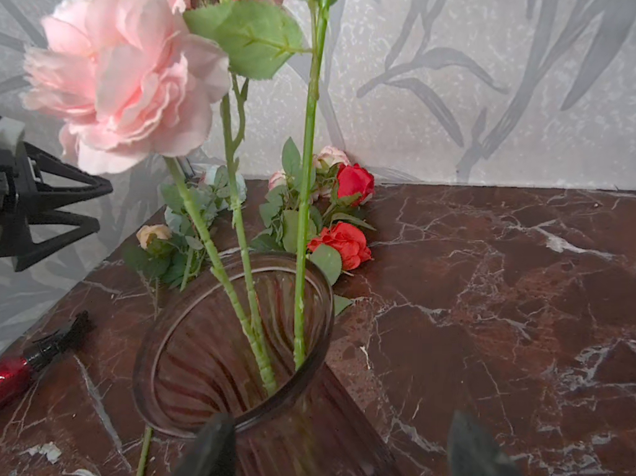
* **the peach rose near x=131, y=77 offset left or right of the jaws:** 7.3cm left
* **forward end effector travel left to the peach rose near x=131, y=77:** 9.5cm
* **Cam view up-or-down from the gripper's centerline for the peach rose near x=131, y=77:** Up
